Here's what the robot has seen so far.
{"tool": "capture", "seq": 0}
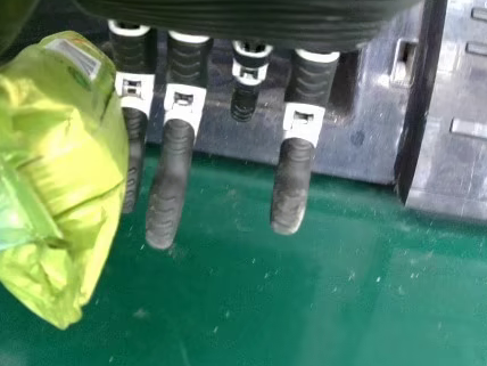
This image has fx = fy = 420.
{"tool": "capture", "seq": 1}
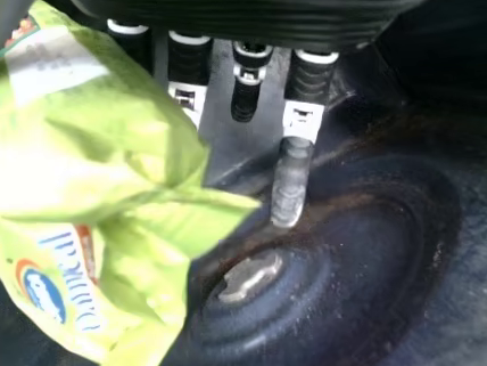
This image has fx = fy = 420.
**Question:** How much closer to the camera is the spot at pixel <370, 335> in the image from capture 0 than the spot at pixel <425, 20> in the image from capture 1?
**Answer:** 4.6 cm

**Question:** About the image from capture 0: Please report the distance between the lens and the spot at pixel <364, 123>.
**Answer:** 24.8 cm

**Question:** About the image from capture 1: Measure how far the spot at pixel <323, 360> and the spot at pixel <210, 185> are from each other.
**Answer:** 26.9 cm

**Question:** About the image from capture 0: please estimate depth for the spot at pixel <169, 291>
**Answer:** 17.0 cm

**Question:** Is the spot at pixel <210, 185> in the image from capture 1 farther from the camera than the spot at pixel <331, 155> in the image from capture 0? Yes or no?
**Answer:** yes

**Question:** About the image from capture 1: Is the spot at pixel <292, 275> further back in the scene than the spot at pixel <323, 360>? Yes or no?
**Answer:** yes

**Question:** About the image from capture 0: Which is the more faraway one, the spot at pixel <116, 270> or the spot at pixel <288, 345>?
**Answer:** the spot at pixel <116, 270>

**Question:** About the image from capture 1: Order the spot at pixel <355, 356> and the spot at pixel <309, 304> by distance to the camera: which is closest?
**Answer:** the spot at pixel <355, 356>

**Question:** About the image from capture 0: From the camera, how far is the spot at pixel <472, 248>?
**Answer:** 21.8 cm

